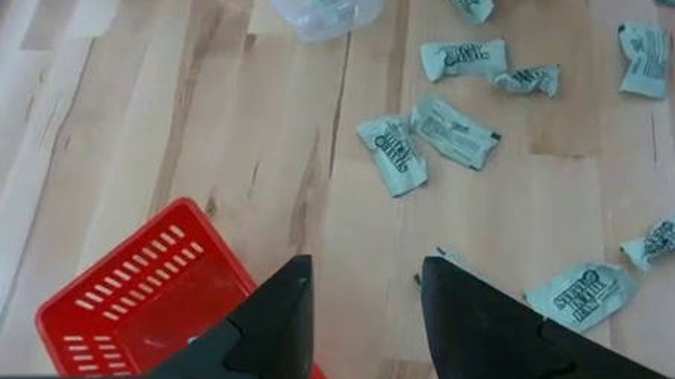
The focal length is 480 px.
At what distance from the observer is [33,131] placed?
1.286ft

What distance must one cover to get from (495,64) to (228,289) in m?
0.244

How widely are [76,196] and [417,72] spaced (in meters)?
0.275

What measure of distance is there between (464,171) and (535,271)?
78 mm

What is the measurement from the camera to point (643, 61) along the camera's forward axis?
0.327 m

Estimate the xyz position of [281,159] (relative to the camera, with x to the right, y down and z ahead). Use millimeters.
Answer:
(-41, -22, 349)

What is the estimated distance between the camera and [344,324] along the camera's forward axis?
0.981 ft

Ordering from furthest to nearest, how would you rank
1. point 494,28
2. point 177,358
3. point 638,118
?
point 494,28, point 638,118, point 177,358

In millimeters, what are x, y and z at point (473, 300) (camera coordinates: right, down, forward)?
(23, 19, 82)

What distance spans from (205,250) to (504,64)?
24.7cm

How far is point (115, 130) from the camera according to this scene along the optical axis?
0.380 meters

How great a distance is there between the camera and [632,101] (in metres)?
0.328

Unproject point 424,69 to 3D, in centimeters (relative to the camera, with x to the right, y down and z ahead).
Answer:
(6.4, -8.9, 36.0)

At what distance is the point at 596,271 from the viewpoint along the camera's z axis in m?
0.286

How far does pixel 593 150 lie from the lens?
12.54 inches

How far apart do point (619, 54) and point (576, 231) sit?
13.8 cm

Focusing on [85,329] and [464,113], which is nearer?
[85,329]

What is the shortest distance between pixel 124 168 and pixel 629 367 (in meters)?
0.367

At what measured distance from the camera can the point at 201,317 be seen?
1.019ft

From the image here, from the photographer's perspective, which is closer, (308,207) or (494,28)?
(308,207)

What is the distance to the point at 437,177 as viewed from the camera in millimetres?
327

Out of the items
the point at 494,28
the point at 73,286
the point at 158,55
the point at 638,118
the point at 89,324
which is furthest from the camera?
the point at 158,55

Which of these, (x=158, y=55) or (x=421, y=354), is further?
(x=158, y=55)
